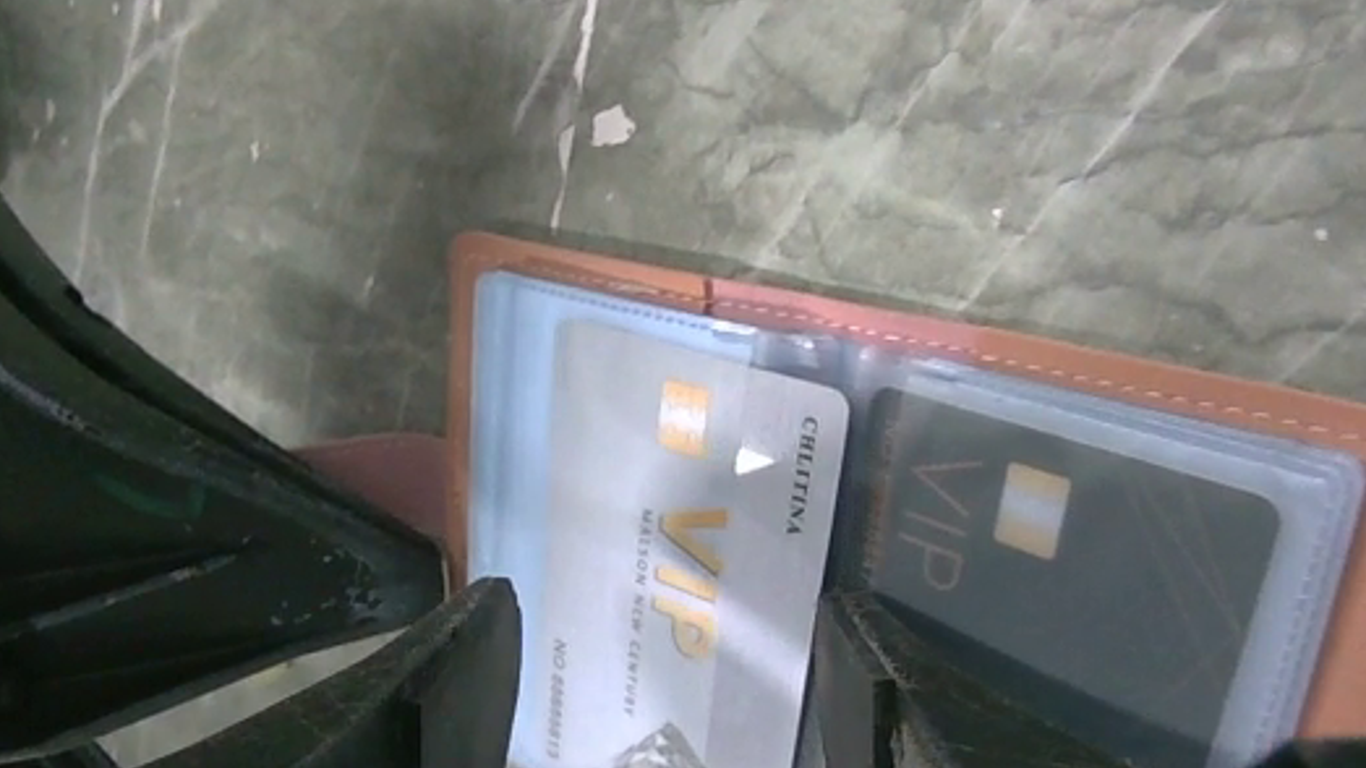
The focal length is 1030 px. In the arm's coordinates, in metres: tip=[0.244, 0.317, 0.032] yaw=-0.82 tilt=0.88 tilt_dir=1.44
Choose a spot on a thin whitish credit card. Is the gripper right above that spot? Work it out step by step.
Thin whitish credit card: at (696, 461)
Spot straight below the gripper: (740, 570)
Offset right in the picture ≈ -0.009 m
Offset up in the picture ≈ 0.017 m
Picture right, in the arm's axes = (cos(yaw), sin(yaw)) = (cos(-0.82), sin(-0.82)) = (0.682, -0.731)
Picture up, in the arm's axes = (-sin(yaw), cos(yaw)) = (0.731, 0.682)
Move = offset right * picture right + offset up * picture up = -0.009 * (0.682, -0.731) + 0.017 * (0.731, 0.682) = (0.006, 0.018) m
New position = tip + move = (0.244, 0.317) + (0.006, 0.018) = (0.250, 0.335) m
Length of the move = sqrt(0.006^2 + 0.018^2) = 0.019 m
Lined up (within 0.02 m)? 0.019 < 0.02, so yes
